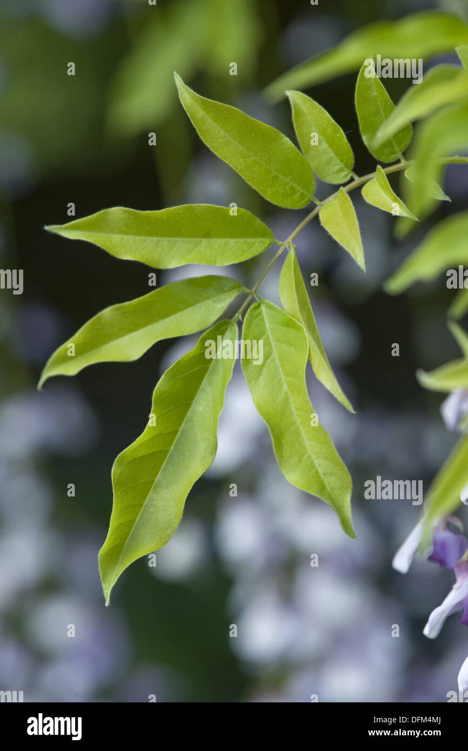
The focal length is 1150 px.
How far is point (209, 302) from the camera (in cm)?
24.0
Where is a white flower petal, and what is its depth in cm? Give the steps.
Position in the image: (408, 550)
Opposite edges: (398, 570), (422, 522)
Apparent size = sqrt((422 - 398)^2 + (570 - 522)^2) = 54 px
Actual size ≈ 1.1 cm
Distance from the camera = focal length * actual size / apparent size = 1150 * 1.1 / 54 = 23.4 cm
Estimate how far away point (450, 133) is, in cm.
17.5
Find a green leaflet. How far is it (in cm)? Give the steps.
Position in the image: (167, 456)
Opposite edges: (106, 602), (227, 321)
Apparent size = sqrt((227 - 106)^2 + (602 - 321)^2) = 306 px
Actual size ≈ 6.1 cm
Distance from the camera = focal length * actual size / apparent size = 1150 * 6.1 / 306 = 22.9 cm
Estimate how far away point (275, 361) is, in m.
0.227
